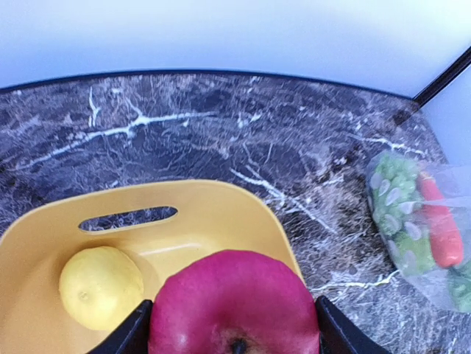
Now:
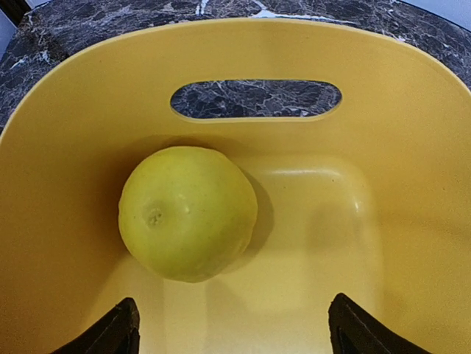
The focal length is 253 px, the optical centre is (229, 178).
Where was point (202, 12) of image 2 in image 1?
[94, 124]
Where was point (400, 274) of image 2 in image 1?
hidden
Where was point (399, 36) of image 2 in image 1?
[255, 113]
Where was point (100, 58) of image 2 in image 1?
[38, 217]
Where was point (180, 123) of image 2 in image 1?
[86, 236]
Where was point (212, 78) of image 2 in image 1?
[100, 215]
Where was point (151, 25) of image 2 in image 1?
[56, 138]
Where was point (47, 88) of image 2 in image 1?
[12, 234]
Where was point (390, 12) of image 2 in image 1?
[249, 92]
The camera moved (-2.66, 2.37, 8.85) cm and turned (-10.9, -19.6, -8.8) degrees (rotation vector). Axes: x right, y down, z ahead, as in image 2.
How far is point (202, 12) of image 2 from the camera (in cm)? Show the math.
In image 1: (94, 124)
Lens distortion: too large to triangulate
Depth ≈ 22.0 cm
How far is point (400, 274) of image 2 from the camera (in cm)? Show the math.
In image 1: hidden, so can't triangulate
Depth ≈ 13.0 cm
